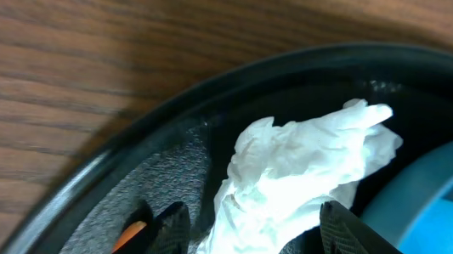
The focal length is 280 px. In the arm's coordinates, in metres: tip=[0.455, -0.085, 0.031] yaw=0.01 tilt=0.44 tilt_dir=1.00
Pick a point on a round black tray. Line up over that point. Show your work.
Round black tray: pixel (451, 100)
Where the gripper would land: (245, 200)
Offset right in the image ≈ 0.116 m
Offset up in the image ≈ 0.039 m
Image right, in the arm's axes = (cos(yaw), sin(yaw)) = (cos(0.01), sin(0.01)) = (1.000, 0.010)
Image up, in the arm's axes = (-sin(yaw), cos(yaw)) = (-0.010, 1.000)
Move = offset right × image right + offset up × image up = 0.116 × (1.000, 0.010) + 0.039 × (-0.010, 1.000) = (0.116, 0.040) m
Goal = tip + move = (0.455, -0.085) + (0.116, 0.040) = (0.571, -0.045) m
Length of the move = √(0.116² + 0.040²) = 0.123 m
Lined up before the move (within 0.02 m)? 0.123 ≥ 0.02, so no
